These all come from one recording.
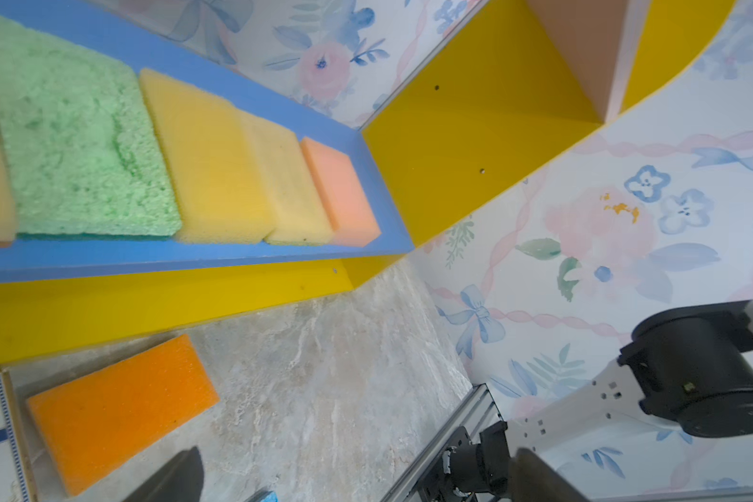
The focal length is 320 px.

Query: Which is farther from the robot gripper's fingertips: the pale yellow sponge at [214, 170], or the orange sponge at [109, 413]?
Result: The orange sponge
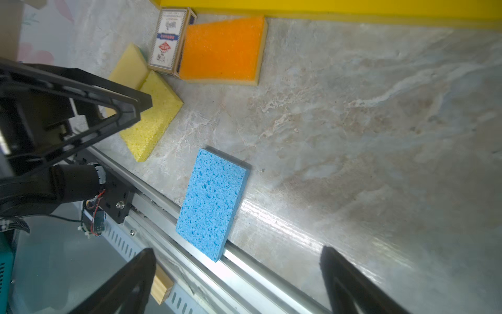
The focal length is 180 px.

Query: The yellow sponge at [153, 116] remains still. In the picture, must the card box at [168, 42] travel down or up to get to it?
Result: Down
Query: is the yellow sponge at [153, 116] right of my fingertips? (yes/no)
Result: No
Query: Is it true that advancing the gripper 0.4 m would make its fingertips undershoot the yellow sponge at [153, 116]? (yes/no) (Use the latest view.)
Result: No
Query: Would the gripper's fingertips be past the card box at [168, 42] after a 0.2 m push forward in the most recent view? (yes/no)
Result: No
